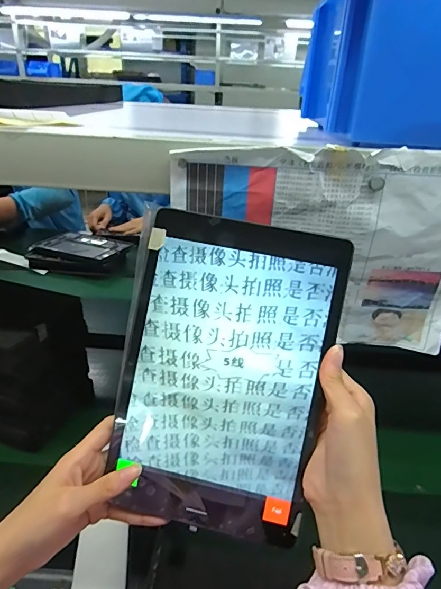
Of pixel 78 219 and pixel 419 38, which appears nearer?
pixel 419 38

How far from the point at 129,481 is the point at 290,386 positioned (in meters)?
0.15

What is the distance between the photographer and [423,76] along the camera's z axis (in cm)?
35.7

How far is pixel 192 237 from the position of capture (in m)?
0.34

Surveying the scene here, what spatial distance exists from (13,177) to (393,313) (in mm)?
417

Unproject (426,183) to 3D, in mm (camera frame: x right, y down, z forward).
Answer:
(189, -101, 365)

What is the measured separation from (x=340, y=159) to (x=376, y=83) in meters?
0.08

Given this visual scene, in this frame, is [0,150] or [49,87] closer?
[0,150]

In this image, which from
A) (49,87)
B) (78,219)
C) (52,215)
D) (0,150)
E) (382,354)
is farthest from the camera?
(78,219)

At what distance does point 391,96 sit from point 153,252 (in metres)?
0.26

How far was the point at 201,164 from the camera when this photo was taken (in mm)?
376

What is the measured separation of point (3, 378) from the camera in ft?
1.80

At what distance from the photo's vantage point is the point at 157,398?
34.4cm

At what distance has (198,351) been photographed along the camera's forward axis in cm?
34.2

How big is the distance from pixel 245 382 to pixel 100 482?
5.64 inches

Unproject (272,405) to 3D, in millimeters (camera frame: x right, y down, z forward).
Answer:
(43, 92, 332)

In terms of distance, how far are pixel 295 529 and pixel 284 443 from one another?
7.0 centimetres

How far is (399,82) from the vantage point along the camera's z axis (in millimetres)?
361

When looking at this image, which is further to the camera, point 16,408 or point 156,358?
point 16,408

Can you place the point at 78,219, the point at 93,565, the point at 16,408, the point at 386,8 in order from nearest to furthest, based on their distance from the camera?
the point at 386,8 < the point at 93,565 < the point at 16,408 < the point at 78,219

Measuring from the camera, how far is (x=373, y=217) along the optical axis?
383 millimetres

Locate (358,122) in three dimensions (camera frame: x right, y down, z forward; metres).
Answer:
(0.130, -0.161, 0.374)

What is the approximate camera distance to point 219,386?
13.32 inches
